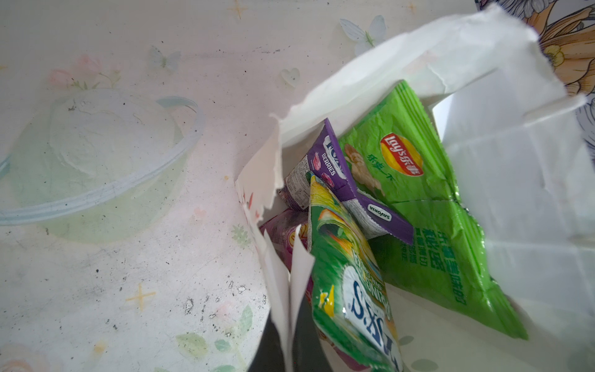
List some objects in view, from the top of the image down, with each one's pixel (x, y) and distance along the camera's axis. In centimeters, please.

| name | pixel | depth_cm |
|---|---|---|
| green chip bag | [395, 154] | 15.1 |
| purple snack bag | [325, 159] | 15.2 |

